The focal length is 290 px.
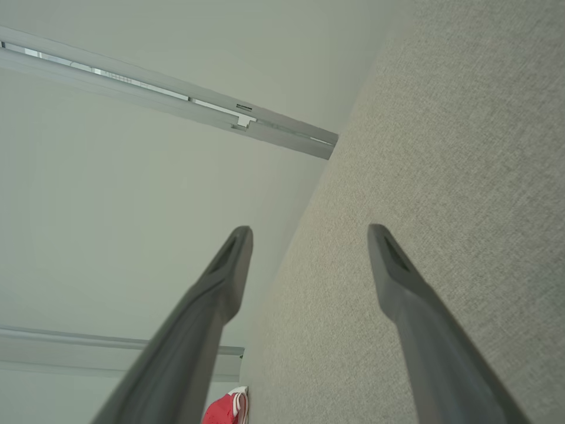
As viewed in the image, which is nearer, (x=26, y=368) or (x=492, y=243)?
(x=492, y=243)

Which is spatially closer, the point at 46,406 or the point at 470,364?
the point at 470,364

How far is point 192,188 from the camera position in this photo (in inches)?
28.29

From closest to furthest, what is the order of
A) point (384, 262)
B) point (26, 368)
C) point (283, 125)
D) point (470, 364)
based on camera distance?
point (470, 364), point (384, 262), point (283, 125), point (26, 368)

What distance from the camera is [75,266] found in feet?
2.59

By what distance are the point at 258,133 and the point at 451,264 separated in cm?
55.8

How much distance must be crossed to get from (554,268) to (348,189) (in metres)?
0.21

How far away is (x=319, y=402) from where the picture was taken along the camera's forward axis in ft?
0.91

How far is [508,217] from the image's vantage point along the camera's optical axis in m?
0.14

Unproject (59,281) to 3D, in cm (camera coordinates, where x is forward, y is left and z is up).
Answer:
(81.0, 60.9, -19.1)

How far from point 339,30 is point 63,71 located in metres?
0.52

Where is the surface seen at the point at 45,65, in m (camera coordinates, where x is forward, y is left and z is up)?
(0.516, 0.420, 0.259)

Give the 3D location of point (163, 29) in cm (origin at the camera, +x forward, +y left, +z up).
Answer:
(53.0, 21.6, 33.2)

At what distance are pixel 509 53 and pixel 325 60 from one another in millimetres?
490

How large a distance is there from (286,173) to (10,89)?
56.3 centimetres

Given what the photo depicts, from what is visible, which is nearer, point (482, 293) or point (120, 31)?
point (482, 293)

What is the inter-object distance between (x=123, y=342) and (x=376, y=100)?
1.07m

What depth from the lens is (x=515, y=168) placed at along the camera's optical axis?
0.14 meters

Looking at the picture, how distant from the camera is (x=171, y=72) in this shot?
1.894 feet

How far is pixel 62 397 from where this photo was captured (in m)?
0.99

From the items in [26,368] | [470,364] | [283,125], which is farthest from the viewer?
[26,368]

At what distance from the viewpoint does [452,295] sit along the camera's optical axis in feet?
0.54

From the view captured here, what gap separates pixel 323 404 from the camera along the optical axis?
0.27 metres
